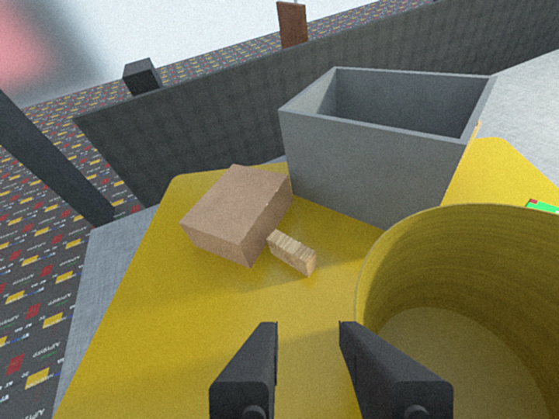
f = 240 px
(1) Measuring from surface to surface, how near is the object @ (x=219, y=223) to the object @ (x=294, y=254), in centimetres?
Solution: 1.5
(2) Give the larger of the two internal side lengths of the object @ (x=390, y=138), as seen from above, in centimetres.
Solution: 18.8
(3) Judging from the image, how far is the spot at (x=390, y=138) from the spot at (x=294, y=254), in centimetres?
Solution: 16.0
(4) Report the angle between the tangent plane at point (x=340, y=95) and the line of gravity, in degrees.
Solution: 0
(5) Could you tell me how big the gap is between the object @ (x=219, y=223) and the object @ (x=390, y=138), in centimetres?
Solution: 1.3
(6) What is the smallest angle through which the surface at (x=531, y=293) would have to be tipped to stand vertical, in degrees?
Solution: 9
